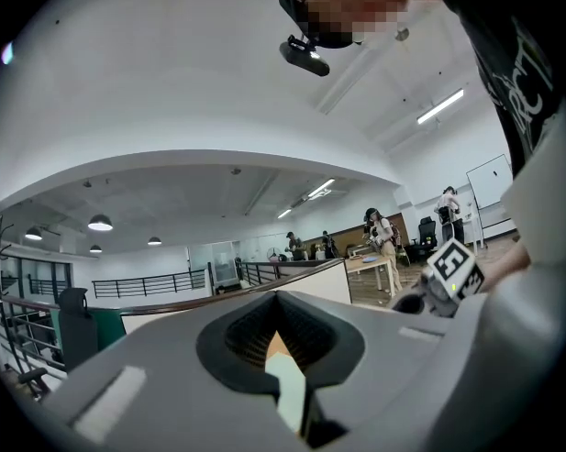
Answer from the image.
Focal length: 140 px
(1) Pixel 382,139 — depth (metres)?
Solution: 3.20 m.
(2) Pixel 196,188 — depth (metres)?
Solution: 3.06 m.
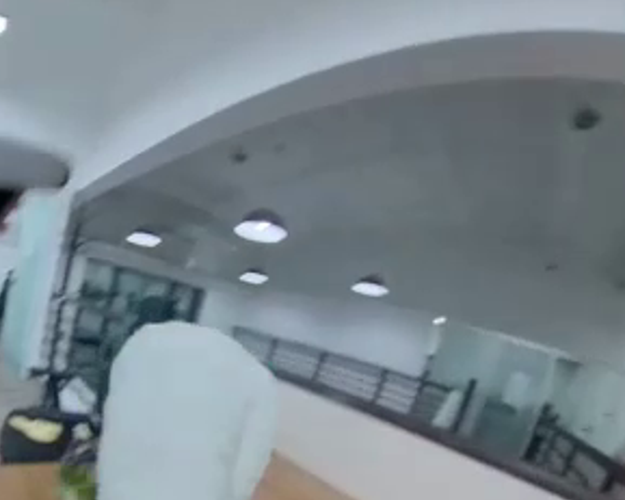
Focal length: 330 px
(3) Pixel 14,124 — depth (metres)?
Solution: 2.43 m.
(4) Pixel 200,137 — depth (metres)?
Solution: 1.89 m.
